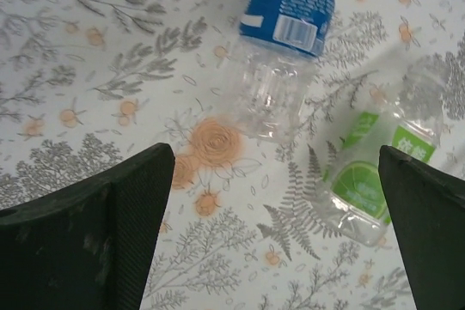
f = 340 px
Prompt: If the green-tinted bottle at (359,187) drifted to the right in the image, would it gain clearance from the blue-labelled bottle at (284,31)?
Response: Yes.

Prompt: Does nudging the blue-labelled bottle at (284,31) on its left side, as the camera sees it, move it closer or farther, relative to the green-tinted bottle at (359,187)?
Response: Closer.

